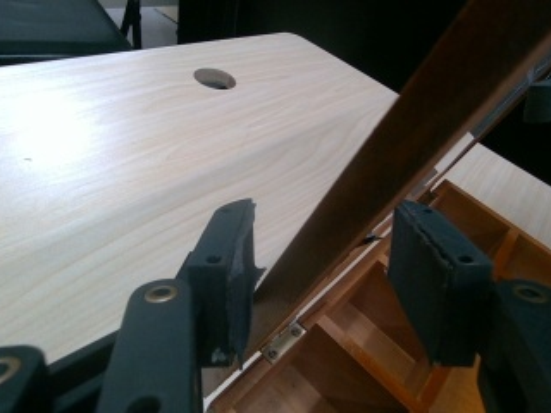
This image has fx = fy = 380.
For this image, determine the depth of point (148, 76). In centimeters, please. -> Approx. 40.6 centimeters.
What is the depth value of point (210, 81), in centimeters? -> Approx. 43.4 centimeters.
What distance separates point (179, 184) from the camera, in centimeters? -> Approx. 30.1 centimeters.
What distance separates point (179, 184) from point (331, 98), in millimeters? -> Approx. 267 millimeters.
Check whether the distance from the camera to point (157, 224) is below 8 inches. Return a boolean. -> False
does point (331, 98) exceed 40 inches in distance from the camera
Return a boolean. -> False
